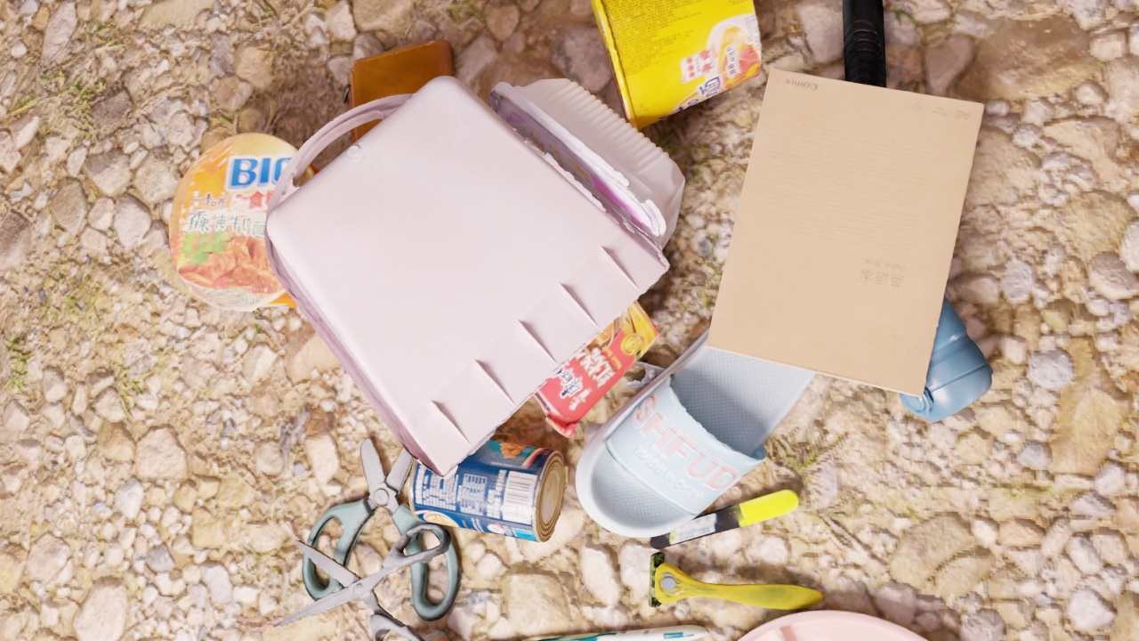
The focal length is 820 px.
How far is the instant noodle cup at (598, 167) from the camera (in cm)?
64.6
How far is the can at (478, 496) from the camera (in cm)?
66.9
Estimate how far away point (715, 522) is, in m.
0.637
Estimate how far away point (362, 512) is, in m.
0.720
